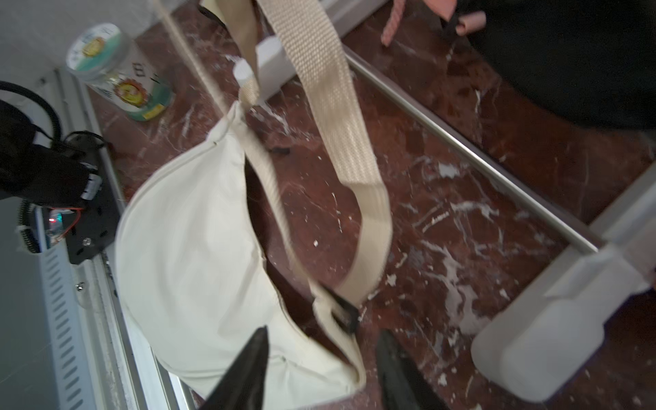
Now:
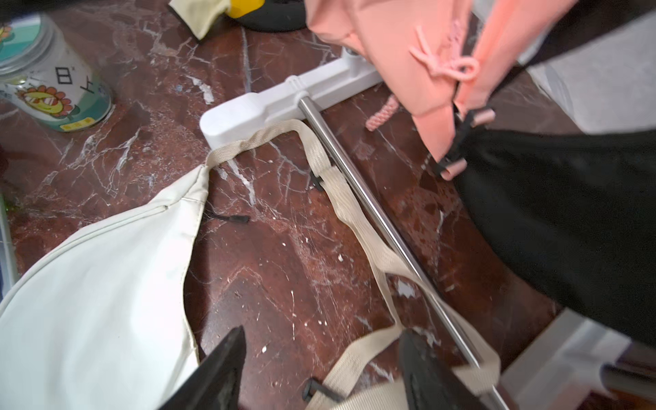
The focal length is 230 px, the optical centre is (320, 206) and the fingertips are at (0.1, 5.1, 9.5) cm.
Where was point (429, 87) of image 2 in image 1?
out of view
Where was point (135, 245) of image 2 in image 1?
[199, 177]
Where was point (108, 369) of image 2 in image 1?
[197, 274]
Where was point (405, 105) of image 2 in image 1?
out of view
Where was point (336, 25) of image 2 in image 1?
out of view
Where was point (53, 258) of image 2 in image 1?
[144, 192]
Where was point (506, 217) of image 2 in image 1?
[548, 57]
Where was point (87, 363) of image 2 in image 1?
[182, 270]
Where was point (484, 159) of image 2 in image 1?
[505, 4]
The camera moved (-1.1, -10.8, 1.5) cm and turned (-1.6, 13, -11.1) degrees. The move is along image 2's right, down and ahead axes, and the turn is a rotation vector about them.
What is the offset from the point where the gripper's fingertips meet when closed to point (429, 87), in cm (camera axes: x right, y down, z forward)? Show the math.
In image 1: out of view, so can't triangulate
Estimated depth ~ 19.9 cm
Right of the camera ~ 9.5 cm
Down from the camera ~ -9.6 cm
Offset = (right, down, depth) - fingertips = (9.5, -9.6, 19.9) - (0.1, 5.1, 9.5) = (9.4, -14.7, 10.4) cm
Between the fingers? no
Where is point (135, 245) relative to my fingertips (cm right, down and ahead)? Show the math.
In image 1: (199, 177)
Lens distortion: small
Corrected for the turn = (199, 177) rotated by (1.6, -13, 11.1) degrees = (132, 133)
Shift in y = 133 - 245 = -112 px
Pixels from centre = 133 - 206 = -73 px
Depth = (focal length * move down - pixels from centre * move ahead) / shift = (230 * (-10.8) - (-73) * 1.5) / (-112) = (-2484 - (-109.5)) / (-112) = -2374.5 / (-112) = 21.2 cm
Right of the camera ~ -17.0 cm
Down from the camera ~ 3.4 cm
Offset = (right, down, depth) - fingertips = (-17.0, 3.4, 21.2) - (0.1, 5.1, 9.5) = (-17.1, -1.7, 11.7) cm
Between the fingers? no
